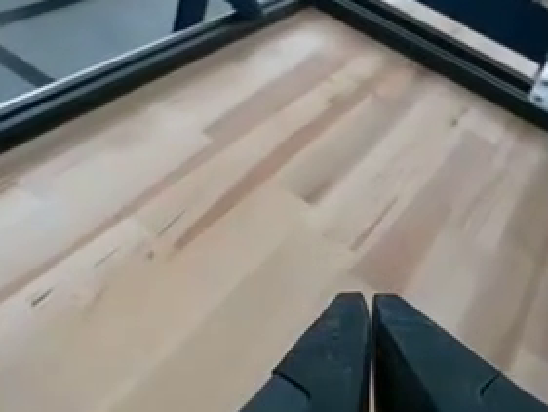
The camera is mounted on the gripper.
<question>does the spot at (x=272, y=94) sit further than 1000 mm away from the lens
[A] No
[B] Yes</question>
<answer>[A]</answer>
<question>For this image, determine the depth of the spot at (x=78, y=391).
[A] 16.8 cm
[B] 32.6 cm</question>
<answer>[B]</answer>
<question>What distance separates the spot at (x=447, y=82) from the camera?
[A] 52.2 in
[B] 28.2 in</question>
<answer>[B]</answer>
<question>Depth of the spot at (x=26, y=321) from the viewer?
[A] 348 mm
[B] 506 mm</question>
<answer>[A]</answer>
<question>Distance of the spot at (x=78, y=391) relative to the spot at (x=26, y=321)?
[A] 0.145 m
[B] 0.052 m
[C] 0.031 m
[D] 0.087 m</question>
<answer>[B]</answer>
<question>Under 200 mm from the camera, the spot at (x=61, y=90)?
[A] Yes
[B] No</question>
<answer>[B]</answer>
